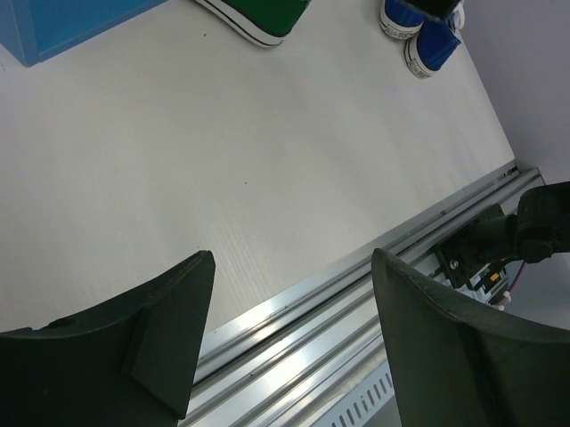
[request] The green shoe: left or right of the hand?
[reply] left
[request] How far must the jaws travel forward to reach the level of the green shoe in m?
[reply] 0.32 metres
